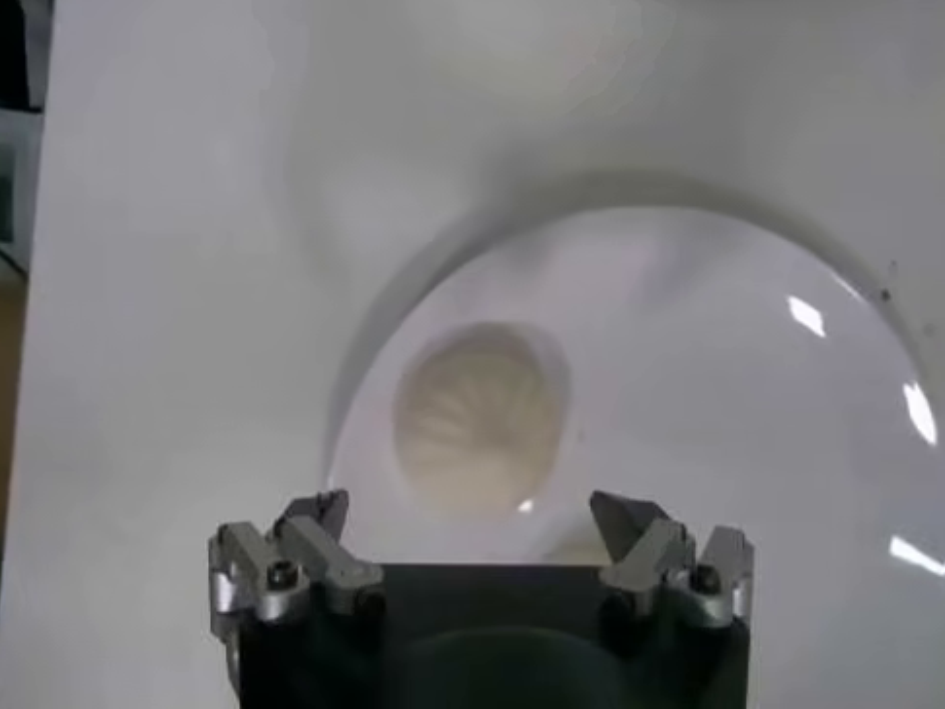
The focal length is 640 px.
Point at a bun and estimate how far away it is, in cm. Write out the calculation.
Pixel: (480, 419)
Edge pixels: (430, 352), (523, 501)
Size in pixels = √((523 − 430)² + (501 − 352)²) = 176 px
Real size ≈ 8.8 cm
Distance = focal length × real size ÷ size in pixels = 640 × 8.8 ÷ 176 = 32.0 cm
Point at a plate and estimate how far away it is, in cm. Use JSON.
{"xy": [749, 384], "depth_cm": 33.3}
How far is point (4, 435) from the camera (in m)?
1.08
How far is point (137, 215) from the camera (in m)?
0.32
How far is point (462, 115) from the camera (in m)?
0.33
